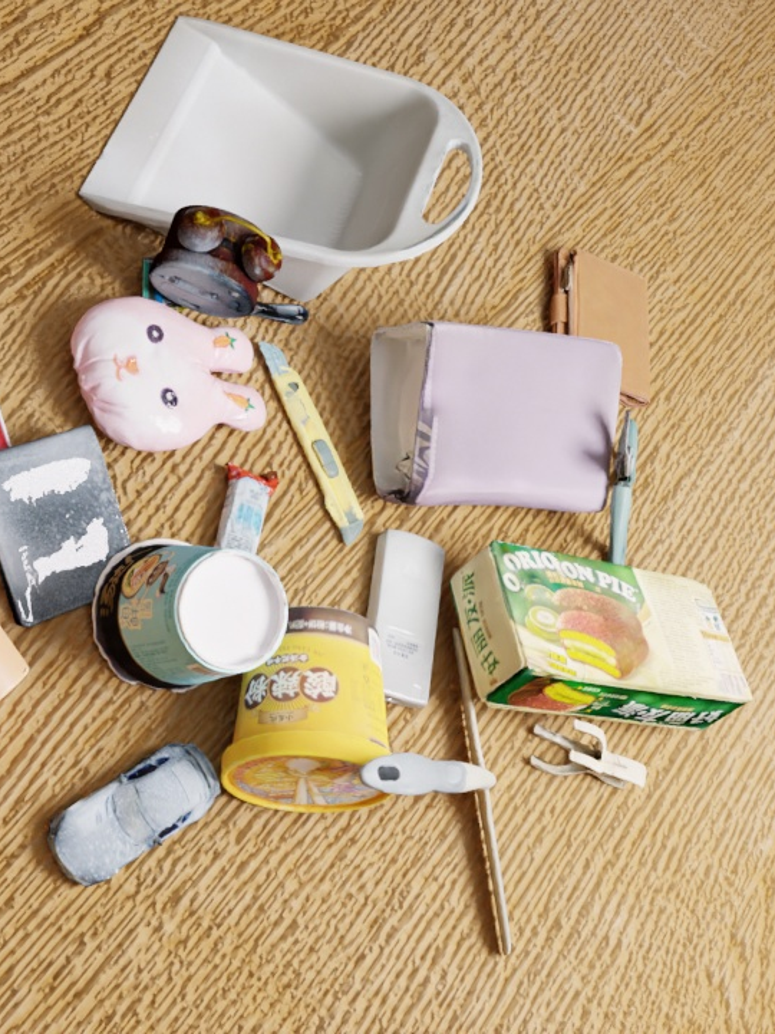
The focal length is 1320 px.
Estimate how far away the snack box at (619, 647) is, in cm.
104.0
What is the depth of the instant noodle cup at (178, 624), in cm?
87.6
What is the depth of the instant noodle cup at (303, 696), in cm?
90.9
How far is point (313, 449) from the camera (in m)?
1.027
